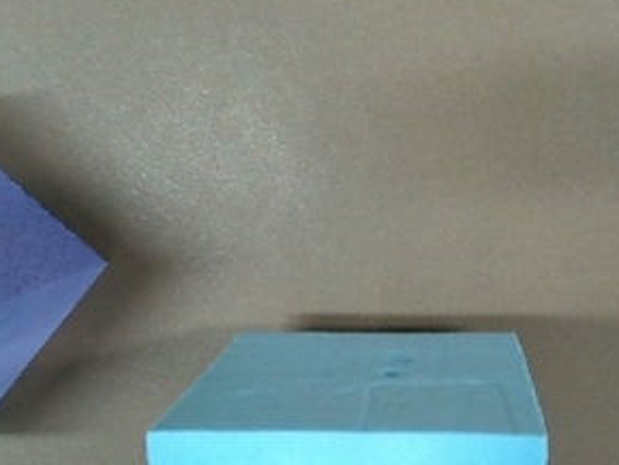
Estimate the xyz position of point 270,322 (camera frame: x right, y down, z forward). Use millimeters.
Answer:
(-9, 22, 205)

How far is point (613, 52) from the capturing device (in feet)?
0.601

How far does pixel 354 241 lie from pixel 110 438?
0.081 metres

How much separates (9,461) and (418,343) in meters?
0.118

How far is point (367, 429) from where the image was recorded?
12.7 centimetres

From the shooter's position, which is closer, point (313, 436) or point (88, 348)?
point (313, 436)

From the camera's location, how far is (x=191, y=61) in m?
0.202

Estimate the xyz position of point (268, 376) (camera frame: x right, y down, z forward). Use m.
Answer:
(-0.007, 0.026, 0.154)

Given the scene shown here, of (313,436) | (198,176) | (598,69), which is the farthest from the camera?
(198,176)

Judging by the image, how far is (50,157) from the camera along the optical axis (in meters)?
0.211

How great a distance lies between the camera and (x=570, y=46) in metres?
0.185

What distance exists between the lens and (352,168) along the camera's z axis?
0.197 metres

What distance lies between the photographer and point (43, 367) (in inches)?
8.58

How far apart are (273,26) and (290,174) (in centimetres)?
3.5

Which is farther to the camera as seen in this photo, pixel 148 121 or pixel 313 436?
pixel 148 121

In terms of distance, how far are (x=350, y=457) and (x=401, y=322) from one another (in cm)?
7.6

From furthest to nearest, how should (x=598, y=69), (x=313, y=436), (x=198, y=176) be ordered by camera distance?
1. (x=198, y=176)
2. (x=598, y=69)
3. (x=313, y=436)

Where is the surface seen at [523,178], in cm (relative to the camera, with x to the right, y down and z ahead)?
(5.0, -1.3, 19.0)

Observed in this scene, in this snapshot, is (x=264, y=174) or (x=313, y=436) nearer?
(x=313, y=436)

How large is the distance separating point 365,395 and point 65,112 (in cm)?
11.1

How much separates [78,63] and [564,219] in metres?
0.122

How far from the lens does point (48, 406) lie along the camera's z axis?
21.9cm

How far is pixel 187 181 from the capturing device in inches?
8.08
